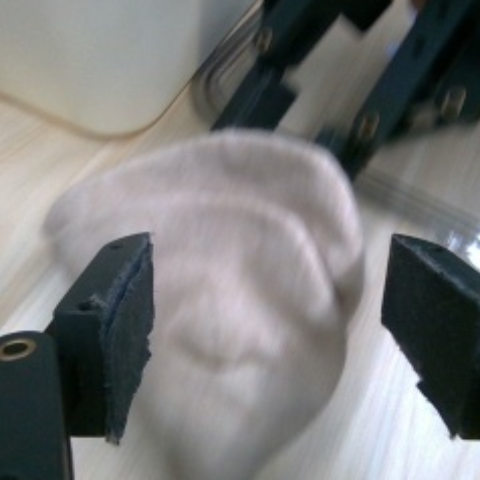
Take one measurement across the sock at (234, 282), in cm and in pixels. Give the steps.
True size ≈ 8.1 cm
Edge pixels: (165, 147), (306, 423)
Size in the image = √((306 − 165)² + (423 − 147)²) = 310 px
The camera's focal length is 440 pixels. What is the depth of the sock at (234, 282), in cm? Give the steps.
Distance from the camera = focal length × true size / size in the image = 440 × 8.1 / 310 = 11.5 cm
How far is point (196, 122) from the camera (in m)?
0.197
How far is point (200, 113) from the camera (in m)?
0.199
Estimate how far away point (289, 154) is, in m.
0.106
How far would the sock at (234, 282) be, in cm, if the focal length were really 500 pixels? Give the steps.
Distance from the camera = focal length × true size / size in the image = 500 × 8.1 / 310 = 13.1 cm
